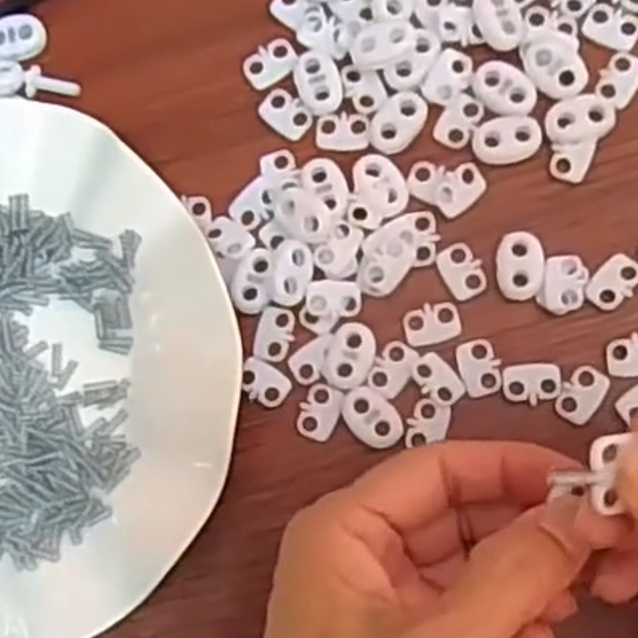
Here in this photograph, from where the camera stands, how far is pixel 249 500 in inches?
12.43

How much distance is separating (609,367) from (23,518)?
0.667ft

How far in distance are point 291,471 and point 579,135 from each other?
0.148 m

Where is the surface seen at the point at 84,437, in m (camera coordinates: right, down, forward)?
(-0.081, 0.041, 0.320)

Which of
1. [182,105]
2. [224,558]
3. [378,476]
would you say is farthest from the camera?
[182,105]

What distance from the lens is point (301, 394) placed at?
1.057ft

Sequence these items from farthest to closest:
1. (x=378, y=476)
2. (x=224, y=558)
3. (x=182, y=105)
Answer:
1. (x=182, y=105)
2. (x=224, y=558)
3. (x=378, y=476)

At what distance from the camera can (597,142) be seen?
329 mm

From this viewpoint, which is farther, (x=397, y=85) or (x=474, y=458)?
(x=397, y=85)

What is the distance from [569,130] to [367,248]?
78mm

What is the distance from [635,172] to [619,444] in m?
0.140

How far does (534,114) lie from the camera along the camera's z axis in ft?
1.090

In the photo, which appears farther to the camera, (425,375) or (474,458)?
(425,375)

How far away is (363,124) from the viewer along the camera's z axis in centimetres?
33.8

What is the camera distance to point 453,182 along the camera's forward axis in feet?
1.084

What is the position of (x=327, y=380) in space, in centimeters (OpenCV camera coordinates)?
(0.3, 2.1, 32.1)

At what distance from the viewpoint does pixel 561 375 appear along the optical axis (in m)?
0.316

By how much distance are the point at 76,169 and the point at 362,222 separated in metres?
0.098

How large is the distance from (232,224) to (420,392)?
88 millimetres

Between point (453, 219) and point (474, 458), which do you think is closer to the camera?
point (474, 458)

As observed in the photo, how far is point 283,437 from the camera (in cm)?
31.9

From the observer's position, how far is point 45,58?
35.3 cm

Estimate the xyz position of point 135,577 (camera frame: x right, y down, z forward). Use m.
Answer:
(-0.059, 0.083, 0.295)
